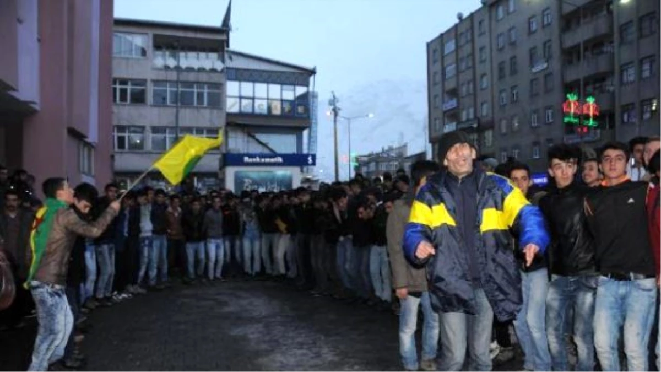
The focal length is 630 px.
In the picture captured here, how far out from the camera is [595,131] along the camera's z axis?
1859 inches

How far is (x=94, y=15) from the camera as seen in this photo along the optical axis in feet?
70.6

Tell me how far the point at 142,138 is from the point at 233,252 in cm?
3548

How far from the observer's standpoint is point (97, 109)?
21984 millimetres

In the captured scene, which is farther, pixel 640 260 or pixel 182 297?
pixel 182 297

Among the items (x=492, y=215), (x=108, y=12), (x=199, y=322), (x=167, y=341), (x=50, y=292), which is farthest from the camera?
(x=108, y=12)

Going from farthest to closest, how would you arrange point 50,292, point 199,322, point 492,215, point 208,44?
point 208,44 > point 199,322 > point 50,292 > point 492,215

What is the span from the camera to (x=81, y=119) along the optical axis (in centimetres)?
1748

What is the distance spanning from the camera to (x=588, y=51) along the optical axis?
50.5 meters

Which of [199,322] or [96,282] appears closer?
[199,322]

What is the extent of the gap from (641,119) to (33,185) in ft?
133

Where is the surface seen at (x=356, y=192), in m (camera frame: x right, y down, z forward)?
(0.49, 0.13, 11.98)

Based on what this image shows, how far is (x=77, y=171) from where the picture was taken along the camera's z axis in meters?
17.9

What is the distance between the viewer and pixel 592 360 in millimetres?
5422

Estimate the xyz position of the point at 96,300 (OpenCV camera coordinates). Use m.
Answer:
(-4.26, 2.07, 11.43)

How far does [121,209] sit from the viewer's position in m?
12.4

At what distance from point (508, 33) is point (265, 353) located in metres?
59.3

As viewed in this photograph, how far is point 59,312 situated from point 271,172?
22071 millimetres

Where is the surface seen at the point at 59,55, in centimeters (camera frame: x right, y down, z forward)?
(-648, -311, 1504)

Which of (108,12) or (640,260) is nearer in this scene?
(640,260)

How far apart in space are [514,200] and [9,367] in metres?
5.81

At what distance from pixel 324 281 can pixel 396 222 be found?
6057 millimetres

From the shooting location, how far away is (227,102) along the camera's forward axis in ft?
181
